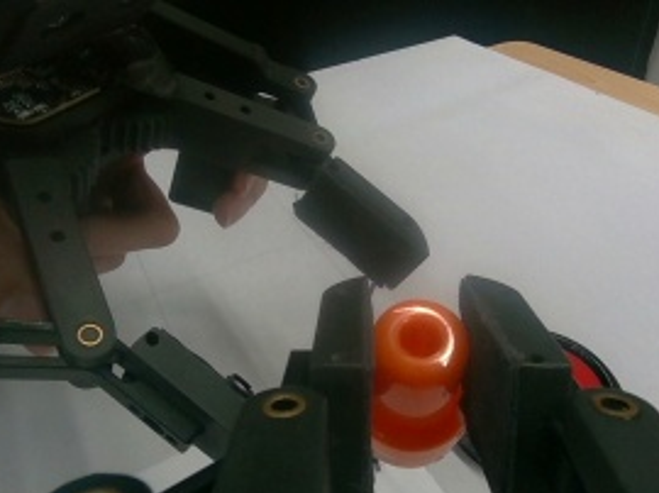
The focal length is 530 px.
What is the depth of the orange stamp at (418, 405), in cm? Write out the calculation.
True size ≈ 3.1 cm
Edges: (416, 467), (422, 301)
Size in the image = √((422 − 416)² + (467 − 301)²) = 166 px
Distance = focal length × true size / size in the image = 530 × 3.1 / 166 = 9.9 cm
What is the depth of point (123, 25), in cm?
12.5
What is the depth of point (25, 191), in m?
0.11
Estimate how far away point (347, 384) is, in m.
0.07
